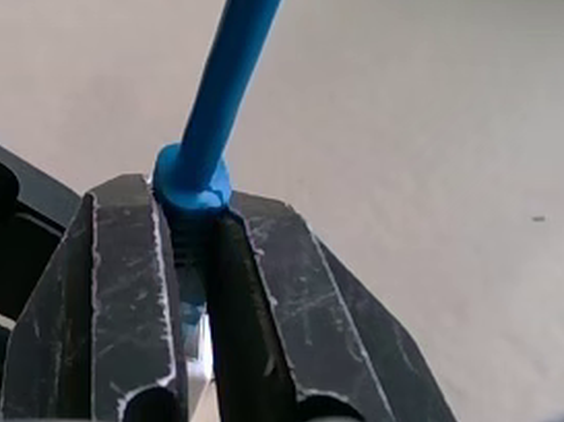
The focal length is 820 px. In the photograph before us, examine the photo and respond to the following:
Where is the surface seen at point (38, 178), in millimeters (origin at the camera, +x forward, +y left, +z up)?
(105, 33, 4)

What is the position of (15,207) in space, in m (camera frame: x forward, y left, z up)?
(0.103, 0.035, 0.000)

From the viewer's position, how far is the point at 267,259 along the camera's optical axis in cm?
8.4

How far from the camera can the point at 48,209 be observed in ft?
0.34

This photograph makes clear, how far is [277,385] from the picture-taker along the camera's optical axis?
7.0 cm

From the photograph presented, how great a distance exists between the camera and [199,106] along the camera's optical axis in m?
0.09

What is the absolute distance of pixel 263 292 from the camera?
0.08 m

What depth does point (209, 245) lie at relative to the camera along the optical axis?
0.337ft

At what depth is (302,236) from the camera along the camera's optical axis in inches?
3.58

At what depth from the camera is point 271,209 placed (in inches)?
3.90

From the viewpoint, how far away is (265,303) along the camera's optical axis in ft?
0.26
